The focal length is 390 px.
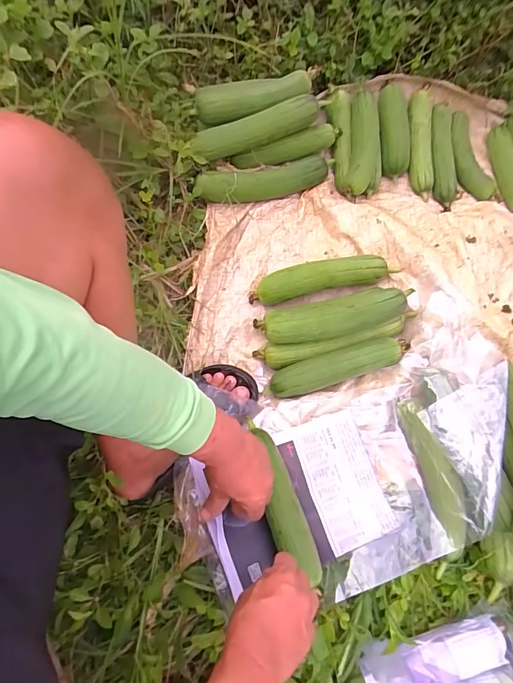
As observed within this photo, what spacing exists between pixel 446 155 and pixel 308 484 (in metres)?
0.712

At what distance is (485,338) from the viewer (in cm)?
65.7

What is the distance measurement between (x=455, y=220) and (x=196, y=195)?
495mm

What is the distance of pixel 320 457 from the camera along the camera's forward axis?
0.600 metres

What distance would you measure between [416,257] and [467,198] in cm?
23.0

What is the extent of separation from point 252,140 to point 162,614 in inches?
31.35

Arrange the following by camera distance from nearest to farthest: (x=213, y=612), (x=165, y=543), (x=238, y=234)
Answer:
1. (x=213, y=612)
2. (x=165, y=543)
3. (x=238, y=234)

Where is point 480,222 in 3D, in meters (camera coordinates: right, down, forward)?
(0.417, -0.221, 0.734)

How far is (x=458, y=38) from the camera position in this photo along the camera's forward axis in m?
0.782

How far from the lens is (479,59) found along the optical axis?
0.849m

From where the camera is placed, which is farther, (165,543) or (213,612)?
(165,543)

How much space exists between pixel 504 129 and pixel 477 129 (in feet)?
0.183

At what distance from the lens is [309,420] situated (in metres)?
0.640

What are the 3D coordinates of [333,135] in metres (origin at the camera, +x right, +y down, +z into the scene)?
(0.154, -0.413, 0.790)

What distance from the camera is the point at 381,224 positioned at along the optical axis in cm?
74.6

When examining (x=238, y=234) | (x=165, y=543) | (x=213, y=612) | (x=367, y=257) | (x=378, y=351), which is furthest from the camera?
(x=238, y=234)

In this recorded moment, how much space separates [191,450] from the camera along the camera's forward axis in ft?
1.313

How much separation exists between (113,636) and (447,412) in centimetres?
53.5

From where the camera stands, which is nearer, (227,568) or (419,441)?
(227,568)

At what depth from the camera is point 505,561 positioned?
1.769 feet

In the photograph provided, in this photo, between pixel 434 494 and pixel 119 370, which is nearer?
pixel 119 370

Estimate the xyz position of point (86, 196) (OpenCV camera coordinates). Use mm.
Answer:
(-135, -115, 311)

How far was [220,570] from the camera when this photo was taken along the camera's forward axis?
0.517 metres
